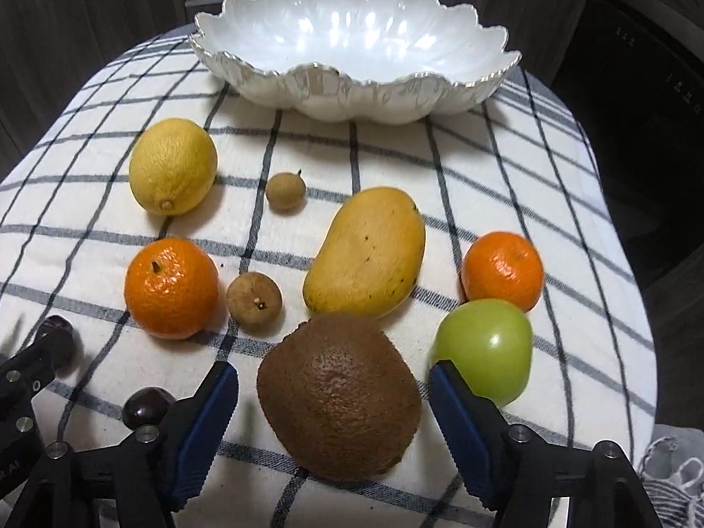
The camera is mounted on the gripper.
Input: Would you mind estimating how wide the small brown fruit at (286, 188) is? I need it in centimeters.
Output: roughly 2.3 centimeters
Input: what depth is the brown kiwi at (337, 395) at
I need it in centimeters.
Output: The brown kiwi at (337, 395) sits about 10.2 centimeters away.
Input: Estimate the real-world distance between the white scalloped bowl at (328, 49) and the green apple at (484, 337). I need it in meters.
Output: It's about 0.324 meters.
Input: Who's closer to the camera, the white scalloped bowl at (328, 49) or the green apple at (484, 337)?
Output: It's the green apple.
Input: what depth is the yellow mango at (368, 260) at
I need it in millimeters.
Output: It's 146 millimeters away.
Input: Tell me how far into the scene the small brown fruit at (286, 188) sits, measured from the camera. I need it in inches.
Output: I'd say 7.4 inches.
